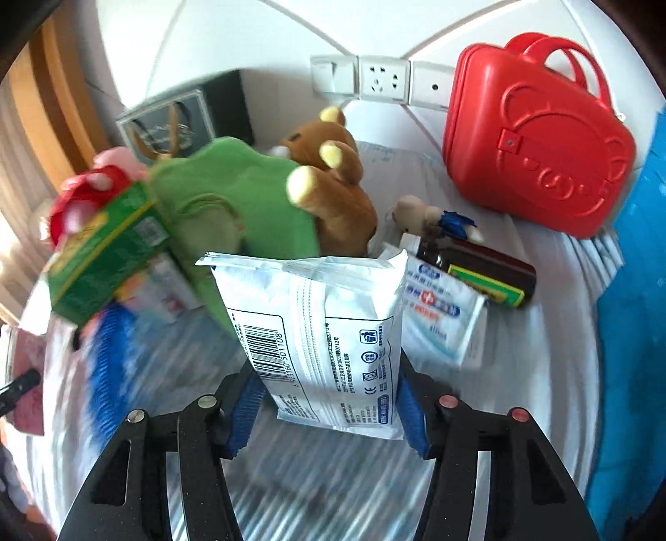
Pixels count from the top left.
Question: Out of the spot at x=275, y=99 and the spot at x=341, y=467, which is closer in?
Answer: The spot at x=275, y=99 and the spot at x=341, y=467 differ in depth, and the closer of them is the spot at x=341, y=467.

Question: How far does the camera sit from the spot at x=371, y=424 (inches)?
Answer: The depth of the spot at x=371, y=424 is 4.4 in.

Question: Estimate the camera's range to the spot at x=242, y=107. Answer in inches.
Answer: Measured from the camera, the spot at x=242, y=107 is 15.5 in away.

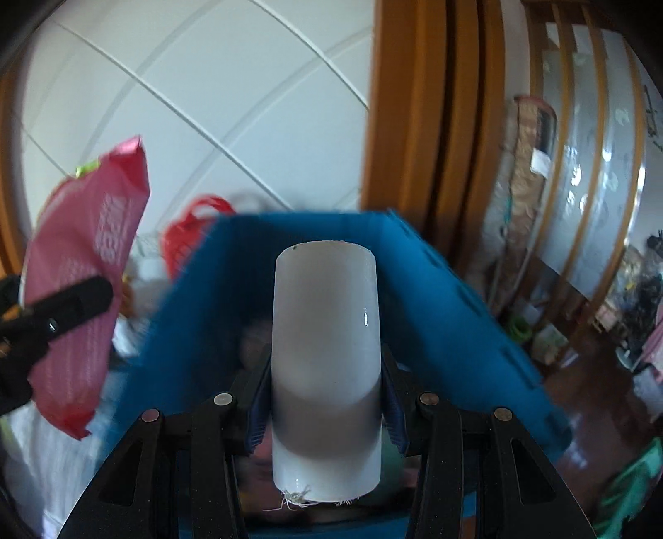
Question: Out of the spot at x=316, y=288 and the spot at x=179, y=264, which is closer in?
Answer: The spot at x=316, y=288 and the spot at x=179, y=264 differ in depth, and the closer of them is the spot at x=316, y=288.

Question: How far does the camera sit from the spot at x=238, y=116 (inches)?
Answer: The depth of the spot at x=238, y=116 is 23.4 in.

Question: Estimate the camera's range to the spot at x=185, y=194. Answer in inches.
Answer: Measured from the camera, the spot at x=185, y=194 is 26.6 in away.

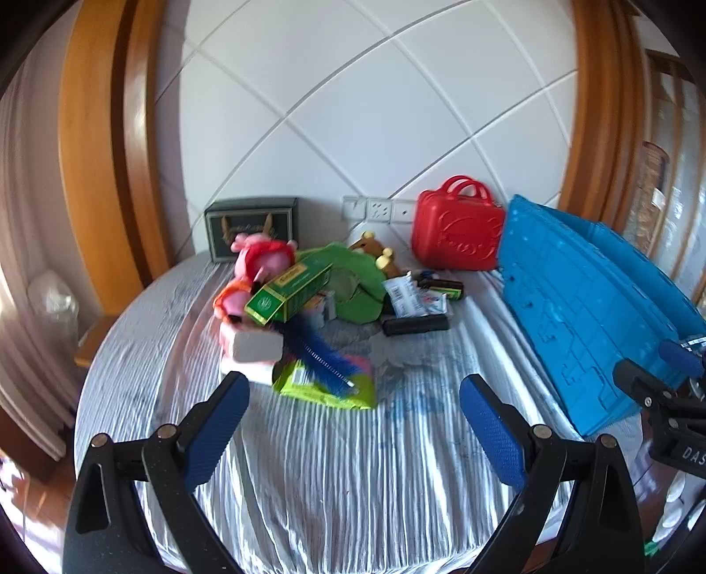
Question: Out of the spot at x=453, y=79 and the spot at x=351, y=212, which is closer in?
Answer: The spot at x=453, y=79 and the spot at x=351, y=212 differ in depth, and the closer of them is the spot at x=453, y=79.

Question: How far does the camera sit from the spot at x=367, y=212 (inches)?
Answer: The depth of the spot at x=367, y=212 is 34.5 in.

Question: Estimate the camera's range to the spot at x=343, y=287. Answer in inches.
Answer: Measured from the camera, the spot at x=343, y=287 is 24.0 in away.

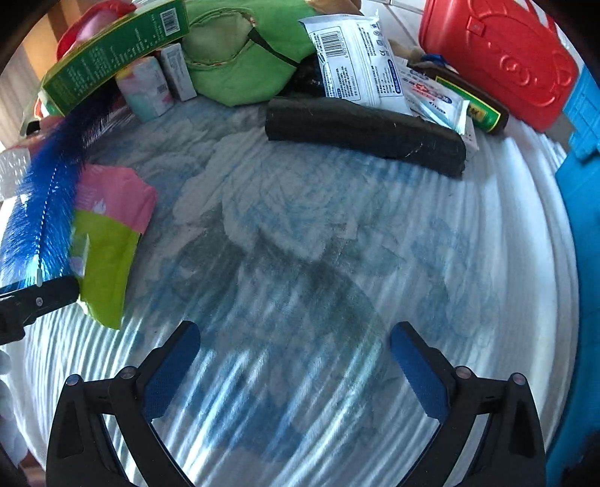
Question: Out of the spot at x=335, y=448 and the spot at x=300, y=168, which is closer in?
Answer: The spot at x=335, y=448 and the spot at x=300, y=168 differ in depth, and the closer of them is the spot at x=335, y=448.

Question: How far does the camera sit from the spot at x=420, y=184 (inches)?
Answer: The depth of the spot at x=420, y=184 is 5.5 in.

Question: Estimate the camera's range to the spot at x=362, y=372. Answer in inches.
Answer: Measured from the camera, the spot at x=362, y=372 is 3.9 in away.

